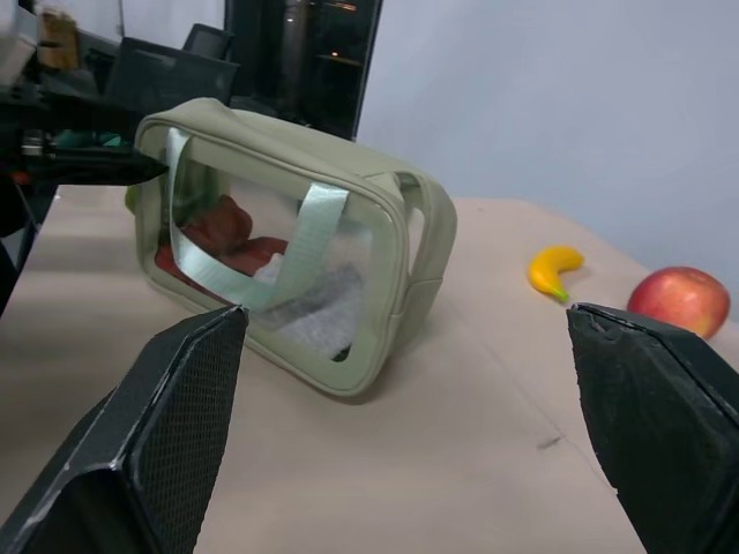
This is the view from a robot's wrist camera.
Query: Need depth of the spot at (211, 254) from the camera. Give it in cm. Digits only.
Result: 36.1
Query: Compute the depth of the spot at (24, 154) in camera coordinates. Give it in cm. Digits only.
Result: 29.0
Query: Can you tell how far the spot at (325, 287) is from the camera? Give it in cm. Digits only.
Result: 32.2
